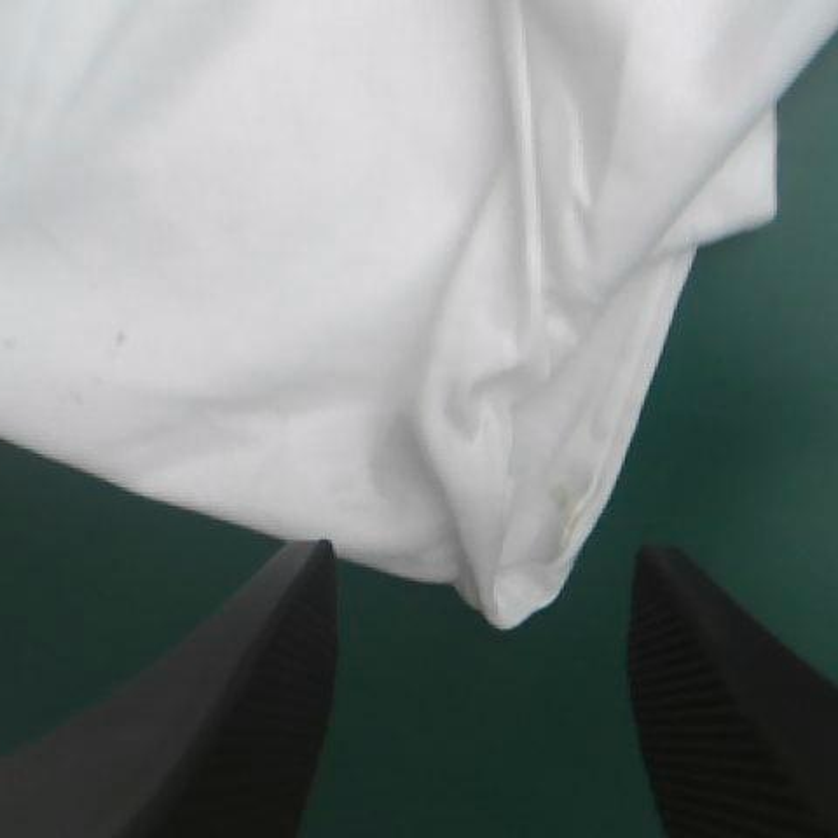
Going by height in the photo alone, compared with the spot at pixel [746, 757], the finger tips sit higher.
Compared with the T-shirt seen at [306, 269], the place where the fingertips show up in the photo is lower.
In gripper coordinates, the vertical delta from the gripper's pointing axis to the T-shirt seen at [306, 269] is 2.9 cm up.
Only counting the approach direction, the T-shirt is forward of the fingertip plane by 8.2 cm.
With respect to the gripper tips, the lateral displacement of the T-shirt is 3.8 cm left.
